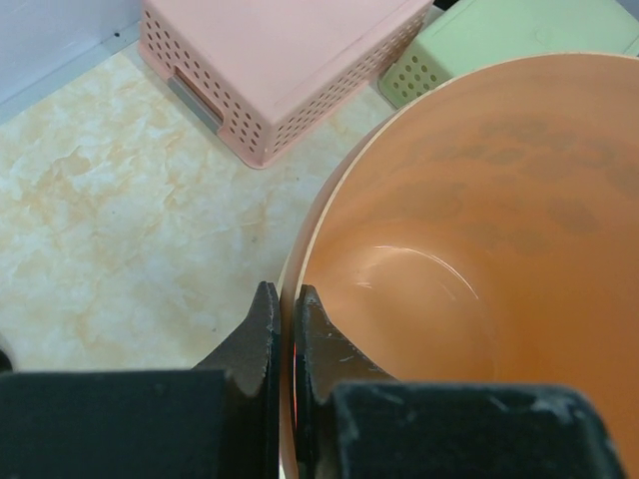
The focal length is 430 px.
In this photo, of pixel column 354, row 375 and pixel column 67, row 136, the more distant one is pixel column 67, row 136.
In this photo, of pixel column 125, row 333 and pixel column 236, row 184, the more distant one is pixel column 236, row 184.
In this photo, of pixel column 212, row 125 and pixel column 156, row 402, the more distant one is pixel column 212, row 125.
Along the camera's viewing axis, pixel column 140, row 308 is 409 millimeters out.
